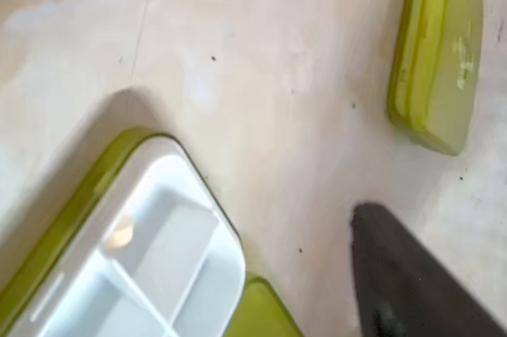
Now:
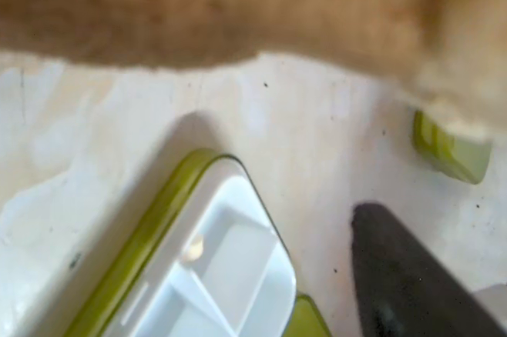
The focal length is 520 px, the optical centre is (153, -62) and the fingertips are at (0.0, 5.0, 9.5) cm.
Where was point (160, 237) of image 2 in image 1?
[79, 224]
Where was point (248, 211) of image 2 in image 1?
[189, 192]
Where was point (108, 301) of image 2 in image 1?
[21, 295]
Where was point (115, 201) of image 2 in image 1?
[32, 187]
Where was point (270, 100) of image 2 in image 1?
[218, 73]
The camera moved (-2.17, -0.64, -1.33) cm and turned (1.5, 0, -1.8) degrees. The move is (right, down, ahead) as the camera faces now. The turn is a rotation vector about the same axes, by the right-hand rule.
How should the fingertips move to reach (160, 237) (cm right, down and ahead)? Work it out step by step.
In image 1: (79, 224)
Lens distortion: small
Corrected for the turn = (79, 224) rotated by (-1.5, 0, 1.8) degrees = (69, 239)
Shift in x = 69 − 160 = -91 px
Pixels from centre = 69 − 153 = -84 px
Depth = (focal length × move right − pixels from centre × move ahead) / shift = (520 × (-2.17) − (-84) × (-1.33)) / (-91) = (-1128.4 − 111.72) / (-91) = -1240.12 / (-91) = 13.6 cm
Right of the camera ≈ 0.2 cm
Down from the camera ≈ 7.3 cm
From the fingertips = (right, down, depth) − fingertips = (0.2, 7.3, 13.6) − (0.0, 5.0, 9.5) = (0.2, 2.3, 4.1) cm
If I closed now, would that point be between the fingertips? no
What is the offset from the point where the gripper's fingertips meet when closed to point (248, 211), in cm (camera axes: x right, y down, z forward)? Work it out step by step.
In image 1: (189, 192)
Lens distortion: small
Corrected for the turn = (189, 192) rotated by (-1.5, 0, 1.8) degrees = (181, 210)
Shift in x = 181 − 248 = -67 px
Pixels from centre = 181 − 153 = 28 px
Depth = (focal length × move right − pixels from centre × move ahead) / shift = (520 × (-2.17) − 28 × (-1.33)) / (-67) = (-1128.4 − (-37.24)) / (-67) = -1091.16 / (-67) = 16.3 cm
Right of the camera ≈ 3.0 cm
Down from the camera ≈ 8.0 cm
From the fingertips = (right, down, depth) − fingertips = (3.0, 8.0, 16.3) − (0.0, 5.0, 9.5) = (3.0, 3.0, 6.8) cm
If I closed now, would that point be between the fingertips? no
